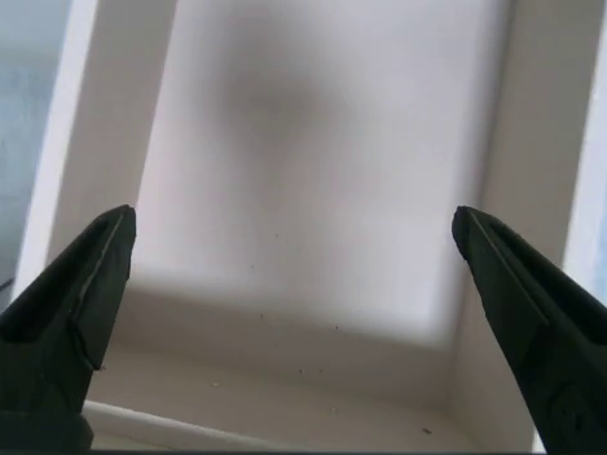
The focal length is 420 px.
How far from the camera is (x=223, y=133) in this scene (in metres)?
0.400

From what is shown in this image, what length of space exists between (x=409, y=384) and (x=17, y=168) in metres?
0.784

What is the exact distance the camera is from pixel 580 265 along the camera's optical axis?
276 millimetres

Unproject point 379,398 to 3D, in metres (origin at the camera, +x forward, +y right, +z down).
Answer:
(0.388, 0.068, 0.155)

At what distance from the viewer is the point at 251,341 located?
0.391 m

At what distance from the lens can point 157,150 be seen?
396 mm

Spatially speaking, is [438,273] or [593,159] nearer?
[593,159]

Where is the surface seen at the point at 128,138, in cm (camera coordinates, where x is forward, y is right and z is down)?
(35.6, -15.2, -7.7)

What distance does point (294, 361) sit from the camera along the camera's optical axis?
391 mm

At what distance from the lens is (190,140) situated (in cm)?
39.9

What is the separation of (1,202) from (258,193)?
0.634 metres

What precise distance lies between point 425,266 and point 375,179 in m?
0.094

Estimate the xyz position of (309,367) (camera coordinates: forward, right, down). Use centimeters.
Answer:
(39.1, 0.5, 12.9)

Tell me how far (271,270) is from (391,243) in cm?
11.6

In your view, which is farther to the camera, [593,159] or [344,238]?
[344,238]

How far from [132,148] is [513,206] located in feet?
1.040

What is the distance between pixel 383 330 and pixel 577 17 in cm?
27.7

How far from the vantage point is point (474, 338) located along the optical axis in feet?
1.187

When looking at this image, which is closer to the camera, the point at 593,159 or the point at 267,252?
the point at 593,159

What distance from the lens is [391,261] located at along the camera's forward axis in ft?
1.330

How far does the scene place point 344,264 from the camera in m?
0.404
